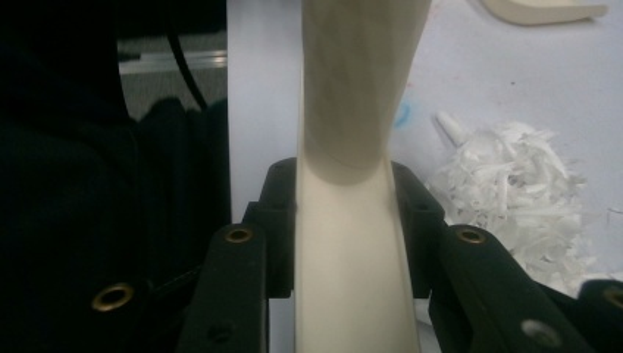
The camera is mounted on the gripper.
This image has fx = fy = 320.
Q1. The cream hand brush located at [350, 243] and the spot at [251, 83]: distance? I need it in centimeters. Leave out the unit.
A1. 19.2

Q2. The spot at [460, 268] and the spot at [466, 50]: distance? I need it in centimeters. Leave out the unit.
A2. 26.5

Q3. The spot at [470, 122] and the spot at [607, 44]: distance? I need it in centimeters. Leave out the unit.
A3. 17.8

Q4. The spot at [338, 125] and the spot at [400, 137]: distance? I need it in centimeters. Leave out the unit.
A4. 14.4

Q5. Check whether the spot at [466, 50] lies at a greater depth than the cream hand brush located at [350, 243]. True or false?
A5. True.

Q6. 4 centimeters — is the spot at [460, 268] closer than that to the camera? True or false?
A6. False.

